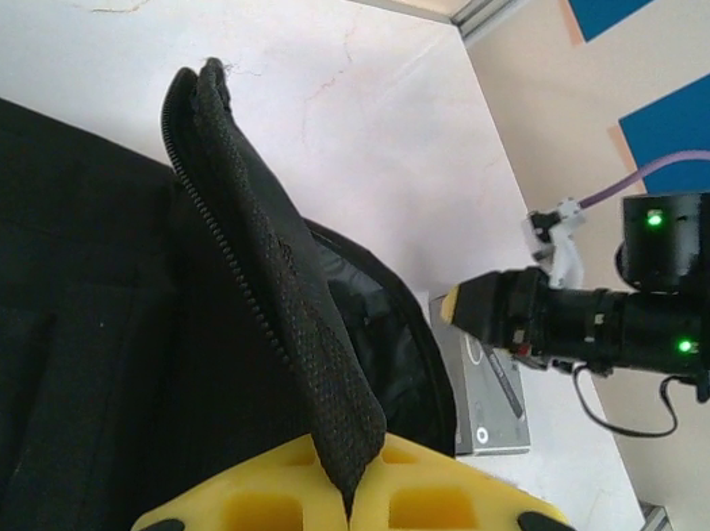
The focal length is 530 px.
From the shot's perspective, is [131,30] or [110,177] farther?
[131,30]

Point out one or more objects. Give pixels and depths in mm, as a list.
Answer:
- backpack [264,262]: 83 mm

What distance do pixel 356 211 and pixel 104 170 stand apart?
24.2 cm

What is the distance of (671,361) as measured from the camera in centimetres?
35.1

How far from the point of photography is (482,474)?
0.075 meters

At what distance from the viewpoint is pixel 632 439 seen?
0.726 metres

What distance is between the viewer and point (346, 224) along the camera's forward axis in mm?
503

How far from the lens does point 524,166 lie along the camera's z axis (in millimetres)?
780

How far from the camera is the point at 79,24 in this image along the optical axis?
39.3cm

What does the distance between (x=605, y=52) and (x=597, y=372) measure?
0.476 m

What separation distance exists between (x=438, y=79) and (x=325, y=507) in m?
0.683

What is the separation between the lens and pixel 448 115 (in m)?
0.672

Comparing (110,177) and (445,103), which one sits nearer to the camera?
(110,177)

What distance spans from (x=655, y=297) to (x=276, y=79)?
14.64 inches

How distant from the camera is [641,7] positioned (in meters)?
0.644

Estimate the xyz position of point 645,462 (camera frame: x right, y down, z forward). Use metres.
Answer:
(0.389, 0.264, 0.718)

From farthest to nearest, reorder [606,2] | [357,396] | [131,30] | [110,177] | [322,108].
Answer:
[606,2] > [322,108] > [131,30] > [110,177] > [357,396]

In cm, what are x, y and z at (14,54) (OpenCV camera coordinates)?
(-23.5, -14.6, 35.6)
